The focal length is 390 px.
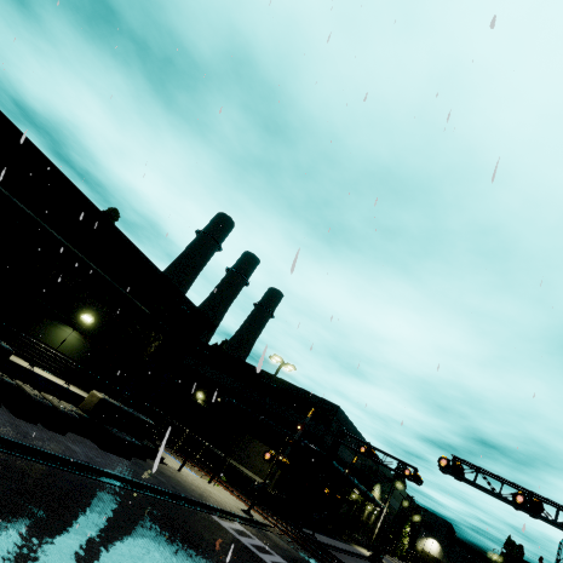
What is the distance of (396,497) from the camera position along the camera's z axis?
65212 mm

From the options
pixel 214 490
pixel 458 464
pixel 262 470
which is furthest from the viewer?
pixel 262 470

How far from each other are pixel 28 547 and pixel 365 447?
97.5ft

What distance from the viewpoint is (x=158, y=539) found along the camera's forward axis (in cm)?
1252

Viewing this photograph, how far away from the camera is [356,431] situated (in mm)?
43574

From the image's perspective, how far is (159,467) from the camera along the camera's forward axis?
73.0ft

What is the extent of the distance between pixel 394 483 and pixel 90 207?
5966cm

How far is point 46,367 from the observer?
19.4 meters

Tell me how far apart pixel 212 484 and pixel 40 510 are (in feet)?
65.8

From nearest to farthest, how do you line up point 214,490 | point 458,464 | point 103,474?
point 103,474 < point 458,464 < point 214,490

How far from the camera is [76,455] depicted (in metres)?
15.1

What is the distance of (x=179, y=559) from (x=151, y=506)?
411 centimetres

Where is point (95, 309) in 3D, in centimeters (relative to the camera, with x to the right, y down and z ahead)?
(-923, 149, 2053)

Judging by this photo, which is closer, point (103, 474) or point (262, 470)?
point (103, 474)

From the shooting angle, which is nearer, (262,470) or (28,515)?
(28,515)

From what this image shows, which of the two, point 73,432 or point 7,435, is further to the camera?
point 73,432

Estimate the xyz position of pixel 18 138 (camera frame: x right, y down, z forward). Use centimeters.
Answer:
(-1425, -778, 2288)

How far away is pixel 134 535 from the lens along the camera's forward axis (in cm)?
1174

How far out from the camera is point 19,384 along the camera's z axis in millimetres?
16452

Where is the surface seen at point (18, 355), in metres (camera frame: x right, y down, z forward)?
(-11.52, 3.37, 18.41)

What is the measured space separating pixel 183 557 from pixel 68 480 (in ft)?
14.5

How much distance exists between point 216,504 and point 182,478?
2.68 meters

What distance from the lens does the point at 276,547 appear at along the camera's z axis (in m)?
21.7
